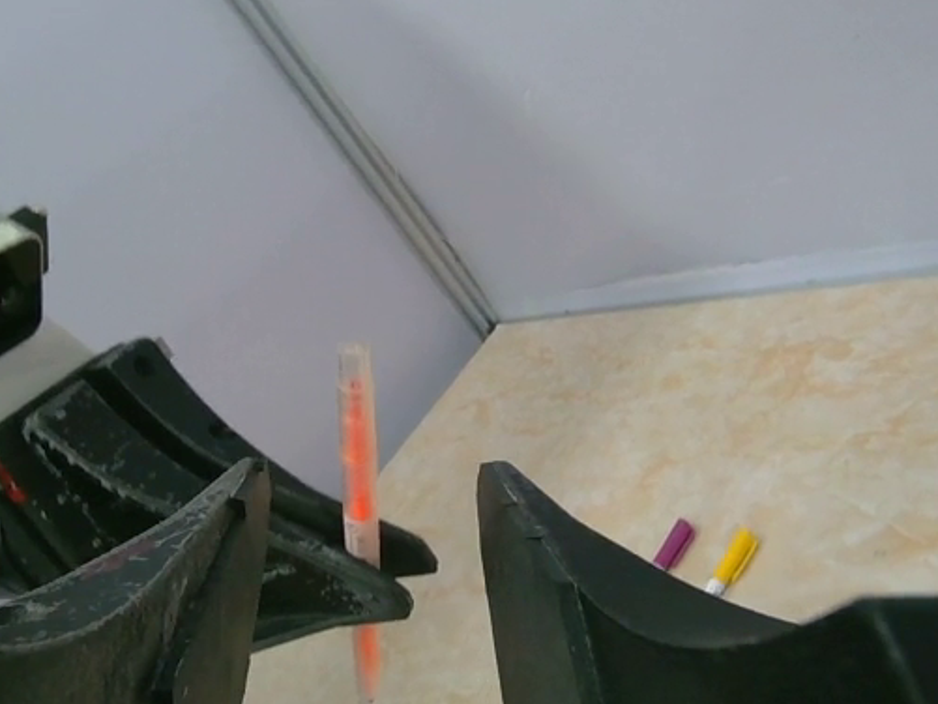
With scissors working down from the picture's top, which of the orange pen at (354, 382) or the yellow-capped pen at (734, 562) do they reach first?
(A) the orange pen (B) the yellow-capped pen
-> A
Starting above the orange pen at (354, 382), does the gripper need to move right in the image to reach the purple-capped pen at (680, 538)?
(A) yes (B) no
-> A
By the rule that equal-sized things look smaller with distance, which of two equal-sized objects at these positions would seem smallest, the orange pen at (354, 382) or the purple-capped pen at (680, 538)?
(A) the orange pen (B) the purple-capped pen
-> B
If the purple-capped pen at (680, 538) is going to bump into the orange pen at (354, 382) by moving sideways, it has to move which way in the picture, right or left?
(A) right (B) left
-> B
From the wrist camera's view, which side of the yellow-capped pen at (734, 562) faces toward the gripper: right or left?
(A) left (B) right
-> A
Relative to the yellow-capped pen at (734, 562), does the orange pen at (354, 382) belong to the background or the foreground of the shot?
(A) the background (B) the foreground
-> B
